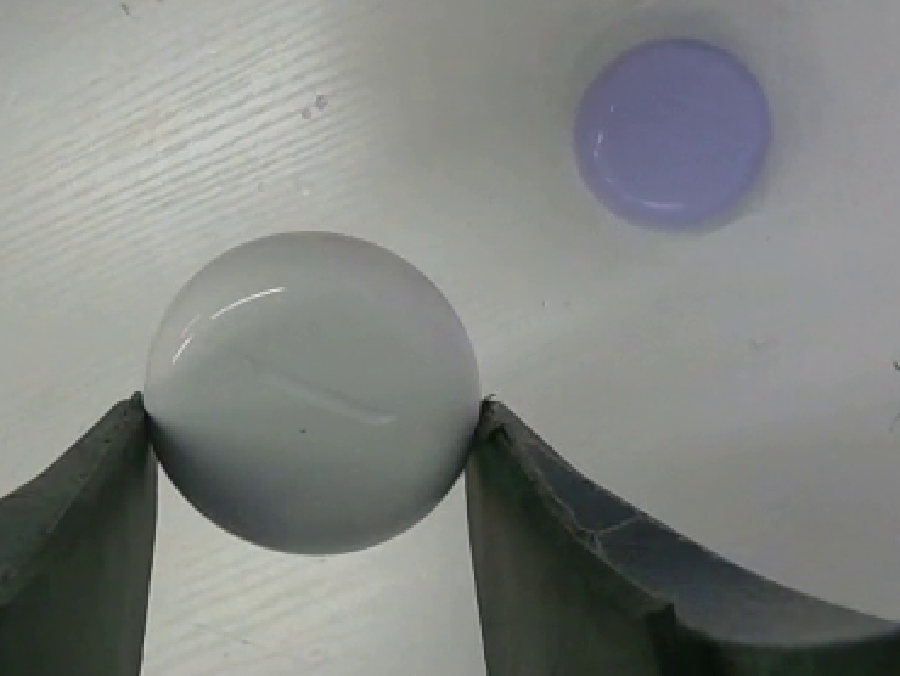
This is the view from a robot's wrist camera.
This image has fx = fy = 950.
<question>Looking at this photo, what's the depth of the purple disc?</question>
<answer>roughly 24 centimeters</answer>
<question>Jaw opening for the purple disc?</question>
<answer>roughly 5 centimeters</answer>
